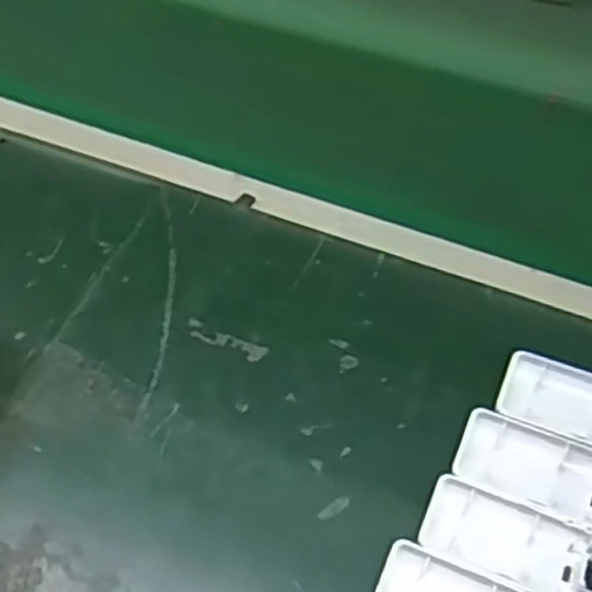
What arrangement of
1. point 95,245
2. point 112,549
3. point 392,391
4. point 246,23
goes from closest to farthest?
point 112,549 → point 392,391 → point 95,245 → point 246,23

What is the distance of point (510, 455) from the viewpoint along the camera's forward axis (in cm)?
45.5

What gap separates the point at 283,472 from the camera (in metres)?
0.452

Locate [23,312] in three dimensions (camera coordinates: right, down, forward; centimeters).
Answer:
(-17.5, 1.0, 51.3)

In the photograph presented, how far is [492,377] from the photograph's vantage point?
48.0 centimetres

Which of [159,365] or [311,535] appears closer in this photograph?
[311,535]

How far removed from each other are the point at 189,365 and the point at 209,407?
0.032 metres

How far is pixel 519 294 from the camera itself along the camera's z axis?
521mm

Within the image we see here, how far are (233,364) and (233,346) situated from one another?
13mm

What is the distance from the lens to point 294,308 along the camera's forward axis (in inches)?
20.29

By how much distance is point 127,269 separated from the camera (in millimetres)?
534

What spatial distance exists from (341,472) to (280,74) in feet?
1.107

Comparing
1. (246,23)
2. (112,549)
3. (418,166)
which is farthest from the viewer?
(246,23)

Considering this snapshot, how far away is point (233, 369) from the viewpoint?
0.489 metres

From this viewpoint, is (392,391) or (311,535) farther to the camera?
(392,391)

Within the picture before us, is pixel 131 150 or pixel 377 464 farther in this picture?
pixel 131 150

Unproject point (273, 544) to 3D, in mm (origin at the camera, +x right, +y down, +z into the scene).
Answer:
(-12, 131, 427)

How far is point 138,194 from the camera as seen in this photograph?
572mm

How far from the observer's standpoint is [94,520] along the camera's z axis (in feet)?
1.411

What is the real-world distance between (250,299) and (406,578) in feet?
0.644

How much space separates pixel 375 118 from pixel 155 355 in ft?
0.847

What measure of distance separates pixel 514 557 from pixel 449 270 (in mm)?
187

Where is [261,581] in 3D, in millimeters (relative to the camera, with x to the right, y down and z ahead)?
(-17, 147, 416)
